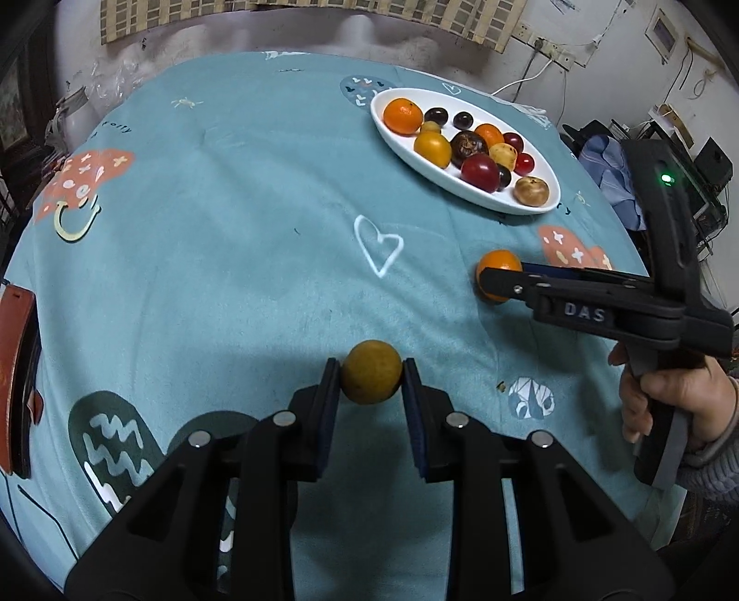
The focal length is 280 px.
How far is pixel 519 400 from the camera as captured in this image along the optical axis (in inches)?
6.87

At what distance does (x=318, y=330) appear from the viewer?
0.548 ft

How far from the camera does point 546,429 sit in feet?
0.543

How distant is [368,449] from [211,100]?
41.7cm

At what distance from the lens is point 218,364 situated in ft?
0.467

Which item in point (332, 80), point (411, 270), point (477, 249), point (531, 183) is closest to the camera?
point (411, 270)

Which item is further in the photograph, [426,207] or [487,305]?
[426,207]

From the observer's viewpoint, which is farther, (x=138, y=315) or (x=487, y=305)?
(x=487, y=305)

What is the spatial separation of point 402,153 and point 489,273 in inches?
5.57

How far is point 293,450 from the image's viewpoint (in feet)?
0.221

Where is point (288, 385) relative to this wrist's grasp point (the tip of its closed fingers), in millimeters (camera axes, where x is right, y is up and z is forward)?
(-45, -16, 17)

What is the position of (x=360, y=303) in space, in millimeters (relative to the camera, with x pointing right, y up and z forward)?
(-5, -6, 181)

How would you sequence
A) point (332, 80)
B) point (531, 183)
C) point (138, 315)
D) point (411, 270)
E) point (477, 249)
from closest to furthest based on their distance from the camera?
point (138, 315) → point (411, 270) → point (477, 249) → point (531, 183) → point (332, 80)

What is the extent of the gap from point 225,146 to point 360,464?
0.288m

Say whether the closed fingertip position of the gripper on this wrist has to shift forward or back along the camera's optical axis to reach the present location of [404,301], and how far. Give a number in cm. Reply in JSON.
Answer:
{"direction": "forward", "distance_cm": 5.8}

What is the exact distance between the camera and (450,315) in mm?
193

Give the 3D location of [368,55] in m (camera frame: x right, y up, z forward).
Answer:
(-0.002, 0.851, 0.752)

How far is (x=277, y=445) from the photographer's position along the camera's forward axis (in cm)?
6.5

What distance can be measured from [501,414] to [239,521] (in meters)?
0.175

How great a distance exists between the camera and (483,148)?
259 mm

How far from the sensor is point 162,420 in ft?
0.380

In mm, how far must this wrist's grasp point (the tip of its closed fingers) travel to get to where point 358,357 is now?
21

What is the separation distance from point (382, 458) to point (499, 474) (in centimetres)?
9.9

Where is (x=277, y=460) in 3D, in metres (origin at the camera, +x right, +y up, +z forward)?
(-0.023, -0.042, 0.060)

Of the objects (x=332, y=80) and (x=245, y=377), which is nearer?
(x=245, y=377)

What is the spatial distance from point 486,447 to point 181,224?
22.7cm

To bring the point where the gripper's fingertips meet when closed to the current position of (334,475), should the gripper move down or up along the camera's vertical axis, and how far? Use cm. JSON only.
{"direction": "down", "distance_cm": 6.1}
